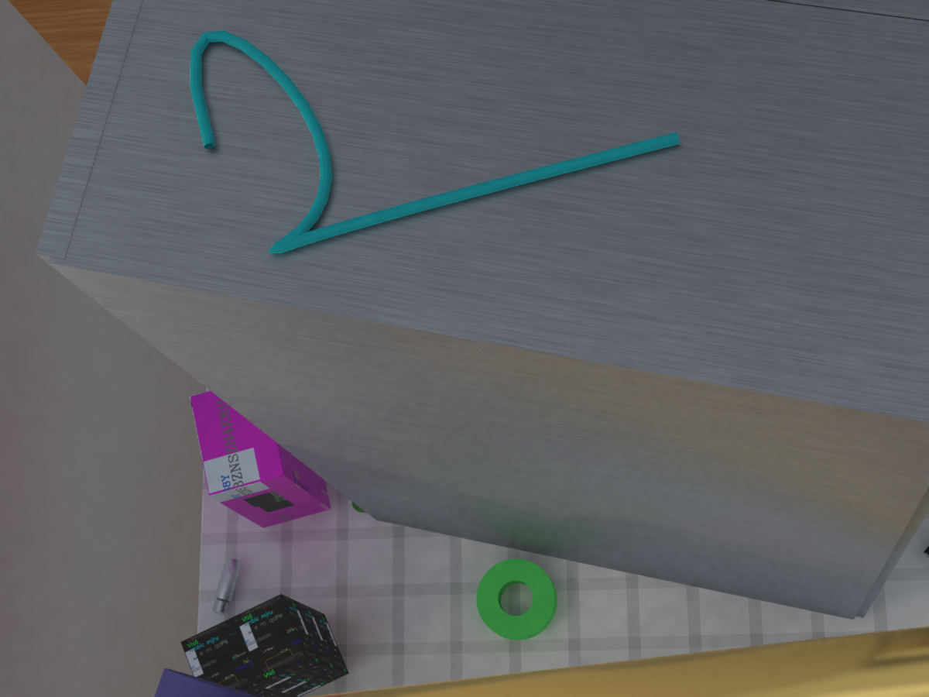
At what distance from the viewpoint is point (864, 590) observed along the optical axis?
124.9 centimetres

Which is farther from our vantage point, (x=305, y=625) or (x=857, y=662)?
(x=305, y=625)

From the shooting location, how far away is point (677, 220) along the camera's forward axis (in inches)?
30.00

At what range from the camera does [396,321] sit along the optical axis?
2.531ft

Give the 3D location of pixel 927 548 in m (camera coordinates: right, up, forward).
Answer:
(0.409, -0.177, 1.429)

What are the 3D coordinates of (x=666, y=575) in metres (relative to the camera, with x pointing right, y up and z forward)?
(0.179, -0.200, 1.430)

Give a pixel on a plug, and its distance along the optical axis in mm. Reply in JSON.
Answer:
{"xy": [226, 585], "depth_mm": 1520}

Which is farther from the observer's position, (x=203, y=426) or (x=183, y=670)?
(x=183, y=670)

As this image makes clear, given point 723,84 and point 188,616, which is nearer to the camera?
point 723,84

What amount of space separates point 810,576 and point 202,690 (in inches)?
18.62

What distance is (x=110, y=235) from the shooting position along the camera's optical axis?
809 millimetres

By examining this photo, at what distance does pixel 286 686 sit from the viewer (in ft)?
4.669

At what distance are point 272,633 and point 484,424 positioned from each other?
0.482m

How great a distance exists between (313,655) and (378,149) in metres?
0.693

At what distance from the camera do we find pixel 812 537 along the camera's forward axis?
1.074m

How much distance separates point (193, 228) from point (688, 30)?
0.858 ft

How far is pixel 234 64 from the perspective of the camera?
82.4 centimetres

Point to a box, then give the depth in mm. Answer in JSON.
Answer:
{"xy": [269, 650], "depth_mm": 1359}

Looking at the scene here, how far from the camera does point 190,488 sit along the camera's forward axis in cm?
213.1
